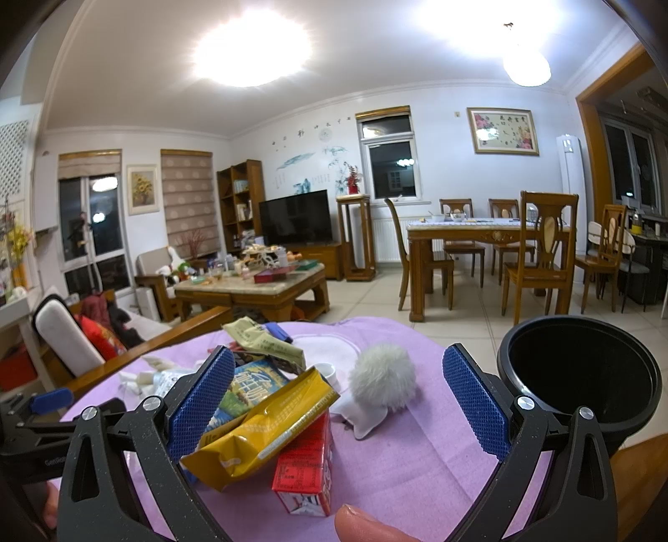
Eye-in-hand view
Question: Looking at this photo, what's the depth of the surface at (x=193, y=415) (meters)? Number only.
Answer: 0.07

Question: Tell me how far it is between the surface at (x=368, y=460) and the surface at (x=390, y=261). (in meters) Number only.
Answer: 3.51

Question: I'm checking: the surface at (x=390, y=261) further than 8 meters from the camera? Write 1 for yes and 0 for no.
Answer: 0

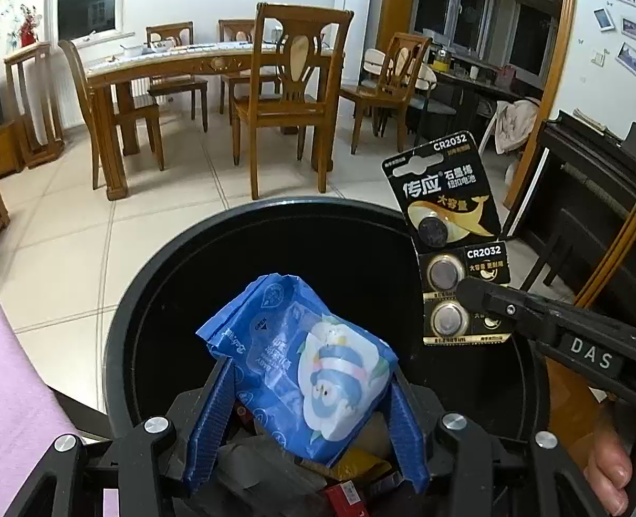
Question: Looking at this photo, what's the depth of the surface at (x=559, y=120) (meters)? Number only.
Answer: 1.20

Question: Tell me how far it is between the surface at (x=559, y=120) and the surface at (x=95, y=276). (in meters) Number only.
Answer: 2.30

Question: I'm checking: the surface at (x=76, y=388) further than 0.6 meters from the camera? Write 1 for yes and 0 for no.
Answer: 1

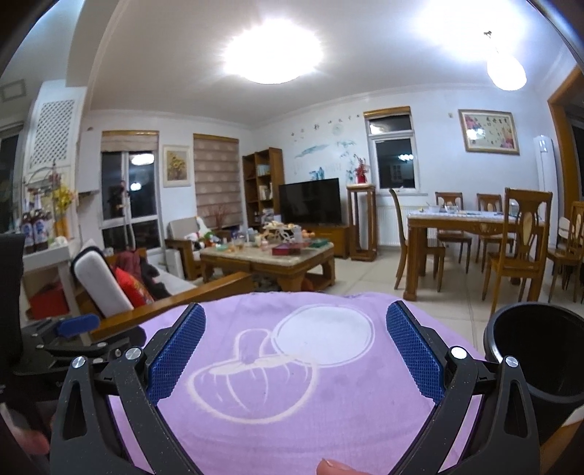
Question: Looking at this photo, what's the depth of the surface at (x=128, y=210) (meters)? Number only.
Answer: 2.73

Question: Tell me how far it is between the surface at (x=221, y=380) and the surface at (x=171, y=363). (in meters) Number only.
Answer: 0.21

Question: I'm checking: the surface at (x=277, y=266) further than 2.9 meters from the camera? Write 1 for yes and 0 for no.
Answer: 0

